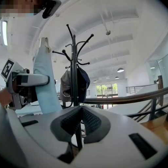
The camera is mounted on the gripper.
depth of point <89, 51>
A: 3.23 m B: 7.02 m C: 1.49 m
A
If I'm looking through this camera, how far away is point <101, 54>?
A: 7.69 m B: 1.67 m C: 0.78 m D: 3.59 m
D
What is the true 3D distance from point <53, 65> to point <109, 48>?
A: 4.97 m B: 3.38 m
A
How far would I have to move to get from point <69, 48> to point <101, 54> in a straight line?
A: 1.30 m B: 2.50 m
B
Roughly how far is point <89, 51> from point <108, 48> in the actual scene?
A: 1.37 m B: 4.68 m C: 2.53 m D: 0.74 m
A
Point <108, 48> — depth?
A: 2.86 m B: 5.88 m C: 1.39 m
A
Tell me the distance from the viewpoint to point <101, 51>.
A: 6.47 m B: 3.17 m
B
